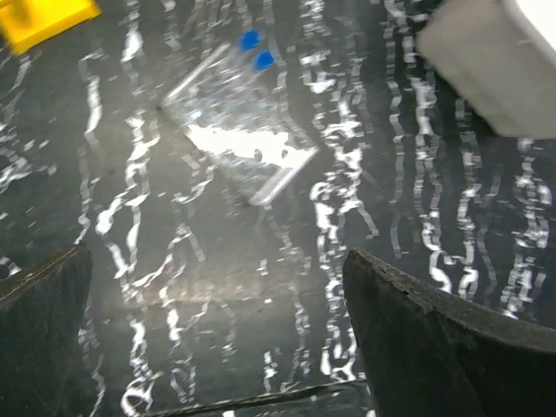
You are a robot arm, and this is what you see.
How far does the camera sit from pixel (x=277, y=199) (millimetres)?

roughly 434mm

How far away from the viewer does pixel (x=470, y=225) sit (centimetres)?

roughly 53.2cm

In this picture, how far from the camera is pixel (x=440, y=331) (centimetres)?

roughly 8.9cm

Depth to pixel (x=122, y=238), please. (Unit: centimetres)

roughly 37.4cm

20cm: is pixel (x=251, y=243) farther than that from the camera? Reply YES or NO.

YES

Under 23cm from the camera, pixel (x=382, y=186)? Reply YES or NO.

NO

